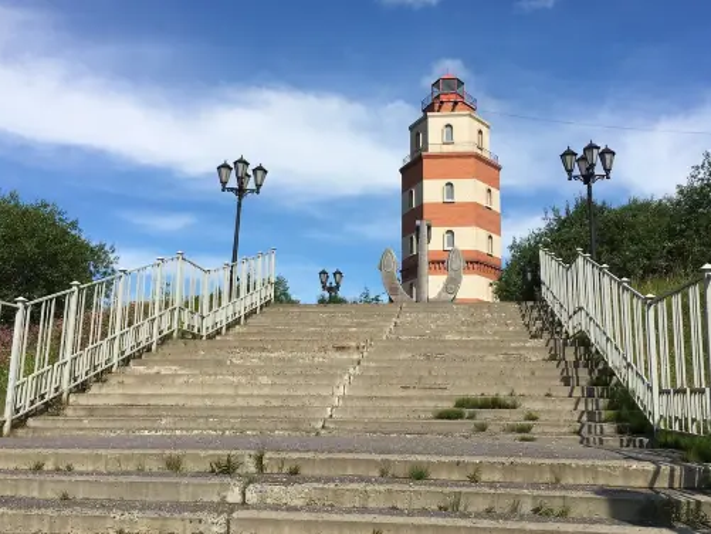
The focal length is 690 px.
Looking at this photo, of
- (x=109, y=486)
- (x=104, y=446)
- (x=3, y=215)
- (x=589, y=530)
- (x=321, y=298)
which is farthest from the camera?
(x=321, y=298)

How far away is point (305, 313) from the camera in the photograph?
1249 cm

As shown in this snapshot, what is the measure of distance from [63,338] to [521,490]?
5.65 meters

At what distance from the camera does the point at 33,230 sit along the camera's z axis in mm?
25695

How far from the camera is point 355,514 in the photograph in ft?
13.0

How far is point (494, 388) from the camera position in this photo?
24.4ft

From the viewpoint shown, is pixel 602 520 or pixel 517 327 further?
pixel 517 327

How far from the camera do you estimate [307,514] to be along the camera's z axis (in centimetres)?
393

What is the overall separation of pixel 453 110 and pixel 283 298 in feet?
56.2

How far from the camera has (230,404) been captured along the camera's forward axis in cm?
755

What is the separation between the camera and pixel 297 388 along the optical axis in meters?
7.75

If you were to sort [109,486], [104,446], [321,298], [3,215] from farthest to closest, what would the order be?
[321,298]
[3,215]
[104,446]
[109,486]

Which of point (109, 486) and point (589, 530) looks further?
point (109, 486)

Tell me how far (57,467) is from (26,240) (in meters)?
22.5

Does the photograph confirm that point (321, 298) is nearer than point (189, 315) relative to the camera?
No

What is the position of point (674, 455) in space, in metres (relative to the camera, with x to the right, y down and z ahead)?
(2.31, 1.36, 4.98)

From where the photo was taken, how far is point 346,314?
12.3m

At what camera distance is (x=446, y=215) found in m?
41.0

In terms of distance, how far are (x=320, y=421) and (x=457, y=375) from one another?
1.93 meters

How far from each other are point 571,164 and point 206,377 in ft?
32.8

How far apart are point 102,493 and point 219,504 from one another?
0.82 metres

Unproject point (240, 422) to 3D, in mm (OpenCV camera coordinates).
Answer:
(-1116, 1510, 6774)

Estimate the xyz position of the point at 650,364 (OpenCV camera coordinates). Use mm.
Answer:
(2456, 809, 5739)
